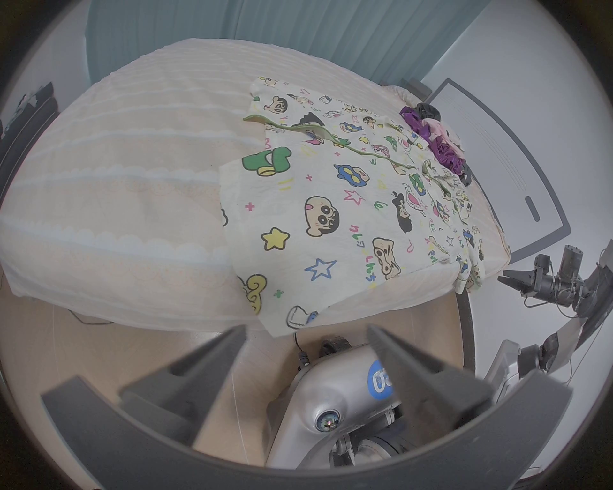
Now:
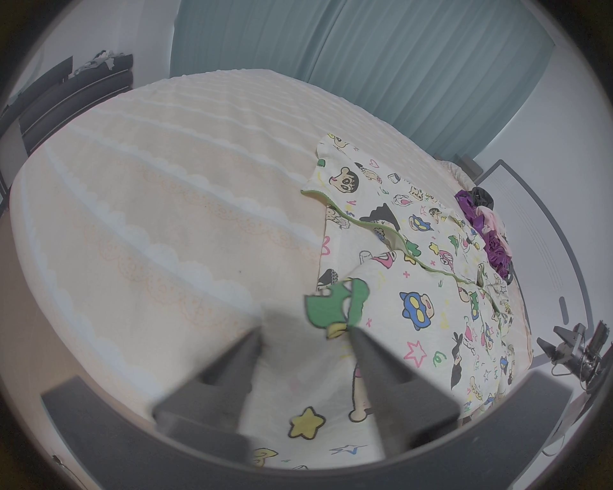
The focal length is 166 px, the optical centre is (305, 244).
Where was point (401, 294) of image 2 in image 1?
[335, 165]
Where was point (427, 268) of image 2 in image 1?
[358, 152]
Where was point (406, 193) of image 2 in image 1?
[339, 109]
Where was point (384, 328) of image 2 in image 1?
[322, 182]
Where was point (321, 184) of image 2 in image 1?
[258, 111]
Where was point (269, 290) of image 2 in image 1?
[233, 170]
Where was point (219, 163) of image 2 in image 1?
[177, 117]
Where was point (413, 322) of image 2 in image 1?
[348, 182]
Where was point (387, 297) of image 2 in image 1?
[322, 166]
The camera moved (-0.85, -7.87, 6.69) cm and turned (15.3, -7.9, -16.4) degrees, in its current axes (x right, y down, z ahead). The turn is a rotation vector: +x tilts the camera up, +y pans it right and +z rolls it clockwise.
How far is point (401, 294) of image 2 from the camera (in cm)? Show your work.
Match in image 1: (335, 165)
Lens distortion: too large to triangulate
Estimated depth ~ 14.6 cm
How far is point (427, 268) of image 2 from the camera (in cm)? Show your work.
Match in image 1: (358, 152)
Lens distortion: too large to triangulate
Estimated depth ~ 18.1 cm
